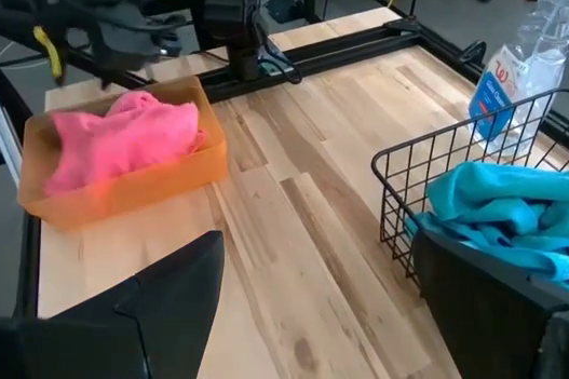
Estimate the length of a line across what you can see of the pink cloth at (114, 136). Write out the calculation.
Actual size ≈ 21.2 cm
Endpoints: (62, 152), (198, 113)
Size in the image = √((198 - 62)² + (152 - 113)²) = 141 px
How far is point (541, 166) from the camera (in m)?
0.496
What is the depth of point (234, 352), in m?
0.355
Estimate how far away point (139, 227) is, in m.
0.463
